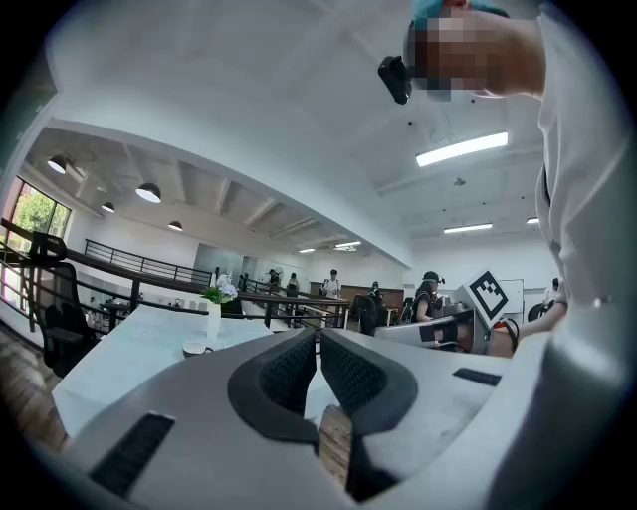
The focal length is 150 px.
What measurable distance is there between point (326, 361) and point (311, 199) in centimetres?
204.2

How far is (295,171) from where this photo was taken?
1.847 m

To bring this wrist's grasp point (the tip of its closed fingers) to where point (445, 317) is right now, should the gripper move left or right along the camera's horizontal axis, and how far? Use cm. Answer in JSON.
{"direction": "right", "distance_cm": 15.7}

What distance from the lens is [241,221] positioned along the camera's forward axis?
5882 mm

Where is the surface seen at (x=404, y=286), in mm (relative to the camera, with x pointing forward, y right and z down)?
(4536, 2920, 1106)

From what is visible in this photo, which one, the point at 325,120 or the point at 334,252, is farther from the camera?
the point at 334,252

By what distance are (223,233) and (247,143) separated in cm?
505.6

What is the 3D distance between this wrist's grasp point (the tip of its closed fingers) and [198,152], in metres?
1.836

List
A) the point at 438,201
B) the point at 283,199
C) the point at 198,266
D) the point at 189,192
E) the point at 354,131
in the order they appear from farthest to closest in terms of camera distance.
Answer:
1. the point at 198,266
2. the point at 189,192
3. the point at 438,201
4. the point at 354,131
5. the point at 283,199

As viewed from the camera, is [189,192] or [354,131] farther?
[189,192]

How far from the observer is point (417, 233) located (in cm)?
445.6

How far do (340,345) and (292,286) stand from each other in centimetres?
423.1

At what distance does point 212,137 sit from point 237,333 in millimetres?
1880

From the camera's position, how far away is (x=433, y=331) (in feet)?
0.468

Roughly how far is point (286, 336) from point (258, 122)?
2384mm

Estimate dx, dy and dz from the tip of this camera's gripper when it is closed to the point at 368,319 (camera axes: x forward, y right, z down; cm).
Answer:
(102.5, 41.5, 48.7)

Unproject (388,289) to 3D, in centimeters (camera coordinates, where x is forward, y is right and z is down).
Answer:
(481.6, 247.0, 124.7)

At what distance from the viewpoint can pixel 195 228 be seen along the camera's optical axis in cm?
478.8

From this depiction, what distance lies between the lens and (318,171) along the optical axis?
6.938 feet

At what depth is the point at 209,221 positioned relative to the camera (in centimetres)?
514.0

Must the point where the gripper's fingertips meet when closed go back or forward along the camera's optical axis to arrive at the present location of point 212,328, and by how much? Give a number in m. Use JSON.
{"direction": "forward", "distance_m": 0.610}

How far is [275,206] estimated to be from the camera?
15.325ft

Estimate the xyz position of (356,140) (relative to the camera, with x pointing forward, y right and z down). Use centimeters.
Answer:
(222.0, 69.5, -196.3)

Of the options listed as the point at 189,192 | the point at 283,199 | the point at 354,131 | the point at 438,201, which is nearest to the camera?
the point at 283,199

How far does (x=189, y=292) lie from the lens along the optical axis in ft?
3.457

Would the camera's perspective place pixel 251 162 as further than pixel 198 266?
No

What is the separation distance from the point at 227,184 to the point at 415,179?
4.794 metres
